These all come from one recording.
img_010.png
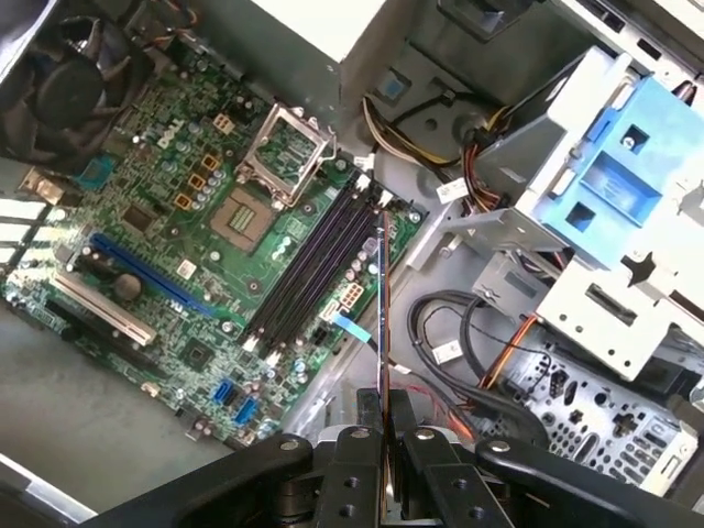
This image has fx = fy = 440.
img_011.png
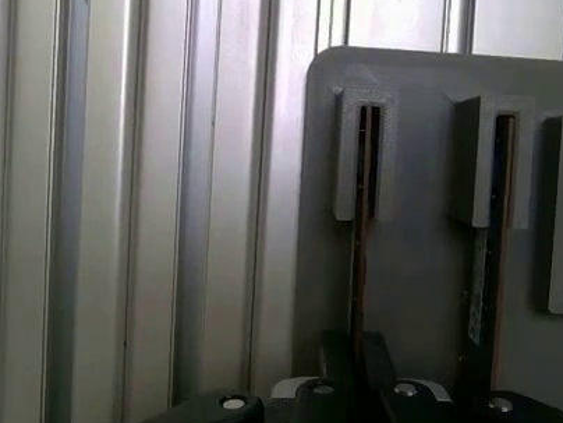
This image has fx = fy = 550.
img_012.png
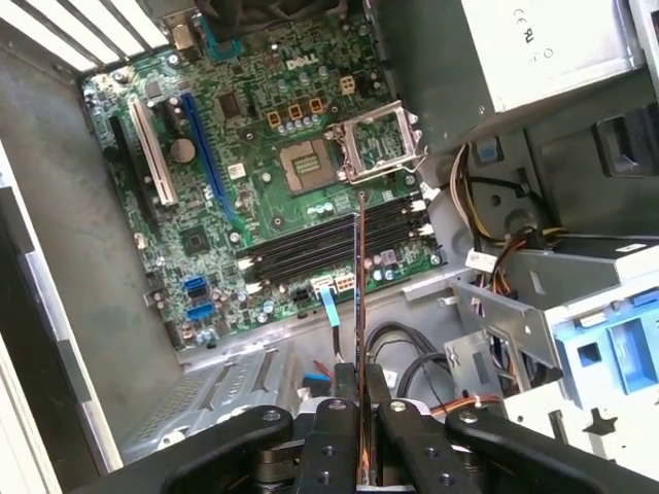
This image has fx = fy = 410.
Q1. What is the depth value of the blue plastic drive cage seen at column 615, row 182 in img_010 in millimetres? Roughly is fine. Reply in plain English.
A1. Along the camera's viewing axis, the blue plastic drive cage seen at column 615, row 182 in img_010 is 203 mm out.

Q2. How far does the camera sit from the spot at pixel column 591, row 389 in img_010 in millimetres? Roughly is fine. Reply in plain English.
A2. Seen from the camera, the spot at pixel column 591, row 389 in img_010 lies at a depth of 295 mm.

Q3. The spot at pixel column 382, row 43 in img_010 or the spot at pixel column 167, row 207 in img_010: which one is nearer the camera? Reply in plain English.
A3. From the camera's viewpoint, the closer of the spot at pixel column 382, row 43 in img_010 and the spot at pixel column 167, row 207 in img_010 is the spot at pixel column 382, row 43 in img_010.

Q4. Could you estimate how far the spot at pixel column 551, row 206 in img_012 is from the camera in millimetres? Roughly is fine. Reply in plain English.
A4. From the lens, the spot at pixel column 551, row 206 in img_012 is about 356 mm away.

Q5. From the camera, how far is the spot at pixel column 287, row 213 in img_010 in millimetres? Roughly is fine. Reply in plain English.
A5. From the look of it, the spot at pixel column 287, row 213 in img_010 is 344 mm from the camera.

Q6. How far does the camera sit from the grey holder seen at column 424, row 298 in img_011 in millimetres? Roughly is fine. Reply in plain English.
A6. Seen from the camera, the grey holder seen at column 424, row 298 in img_011 lies at a depth of 167 mm.

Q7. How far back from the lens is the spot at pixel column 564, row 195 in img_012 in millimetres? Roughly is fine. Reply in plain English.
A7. From the look of it, the spot at pixel column 564, row 195 in img_012 is 335 mm from the camera.

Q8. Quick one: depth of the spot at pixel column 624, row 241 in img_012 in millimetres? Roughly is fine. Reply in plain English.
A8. Looking through the camera, the spot at pixel column 624, row 241 in img_012 is about 244 mm away.

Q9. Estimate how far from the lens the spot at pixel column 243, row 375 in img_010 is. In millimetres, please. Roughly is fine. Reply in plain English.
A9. The spot at pixel column 243, row 375 in img_010 appears at a camera distance of 349 mm.

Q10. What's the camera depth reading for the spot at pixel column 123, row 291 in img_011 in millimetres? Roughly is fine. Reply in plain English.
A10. The spot at pixel column 123, row 291 in img_011 is at a depth of 175 mm.

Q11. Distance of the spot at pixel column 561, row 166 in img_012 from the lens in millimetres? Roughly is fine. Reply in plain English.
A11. From the lens, the spot at pixel column 561, row 166 in img_012 is about 329 mm away.

